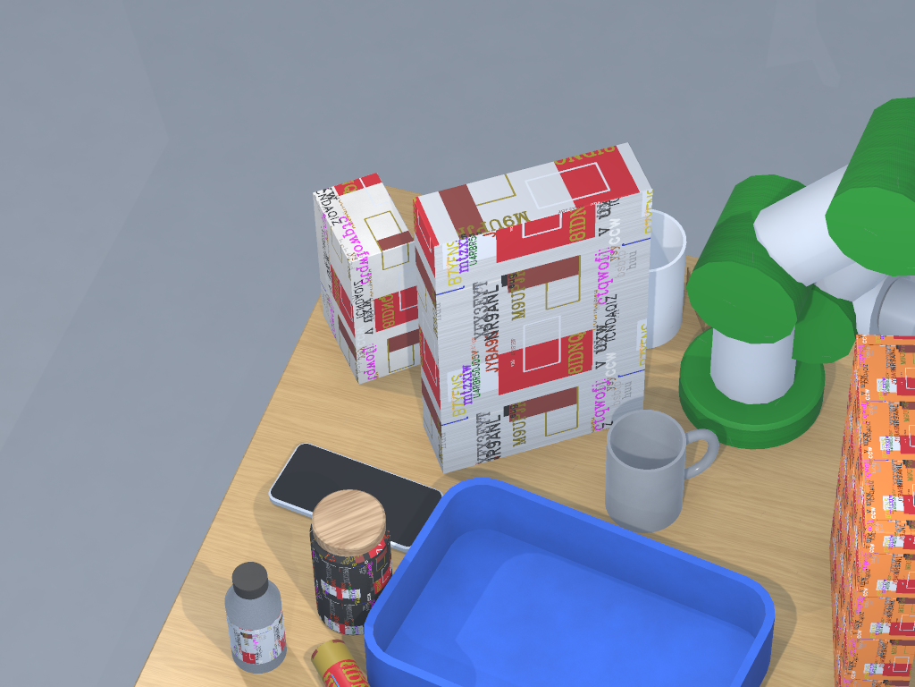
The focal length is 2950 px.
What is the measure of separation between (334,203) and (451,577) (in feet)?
1.169

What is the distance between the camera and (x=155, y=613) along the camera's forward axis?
3.391 meters

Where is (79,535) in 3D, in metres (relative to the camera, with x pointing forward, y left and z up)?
(3.464, 0.444, -0.225)

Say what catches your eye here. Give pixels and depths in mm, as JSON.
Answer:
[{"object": "mug", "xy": [650, 469], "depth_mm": 2689}, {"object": "jar", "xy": [349, 558], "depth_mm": 2499}]

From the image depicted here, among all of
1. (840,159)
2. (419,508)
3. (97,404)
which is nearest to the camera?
(419,508)

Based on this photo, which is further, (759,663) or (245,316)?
(245,316)

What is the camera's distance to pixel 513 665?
100.82 inches

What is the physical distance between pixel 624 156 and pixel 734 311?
177 millimetres

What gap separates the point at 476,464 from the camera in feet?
8.874

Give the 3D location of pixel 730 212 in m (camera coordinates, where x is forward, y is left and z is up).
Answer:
(2.594, -0.240, 0.115)

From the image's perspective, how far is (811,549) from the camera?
2.637m

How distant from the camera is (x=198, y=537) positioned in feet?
11.349

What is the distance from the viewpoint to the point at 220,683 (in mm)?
2558

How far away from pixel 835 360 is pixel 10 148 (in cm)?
155.3

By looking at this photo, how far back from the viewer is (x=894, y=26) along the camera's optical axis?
13.063 feet

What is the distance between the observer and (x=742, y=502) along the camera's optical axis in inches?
105.20

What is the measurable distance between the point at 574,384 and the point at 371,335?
19.9 cm

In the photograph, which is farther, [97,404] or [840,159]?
[840,159]
